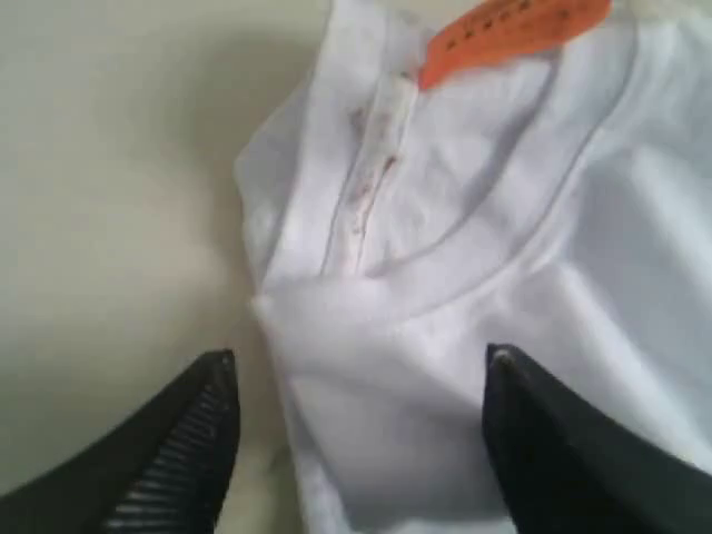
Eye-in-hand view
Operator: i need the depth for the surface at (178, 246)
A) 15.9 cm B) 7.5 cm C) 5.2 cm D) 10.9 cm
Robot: A
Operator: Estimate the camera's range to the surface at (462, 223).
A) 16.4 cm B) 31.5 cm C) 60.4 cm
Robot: A
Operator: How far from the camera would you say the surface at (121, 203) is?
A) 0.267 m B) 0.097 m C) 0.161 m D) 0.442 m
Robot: C
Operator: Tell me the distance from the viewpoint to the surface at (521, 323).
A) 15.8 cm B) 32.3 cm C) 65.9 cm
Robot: A
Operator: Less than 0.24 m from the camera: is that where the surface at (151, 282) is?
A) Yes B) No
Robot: A
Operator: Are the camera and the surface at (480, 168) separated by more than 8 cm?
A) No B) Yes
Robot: B
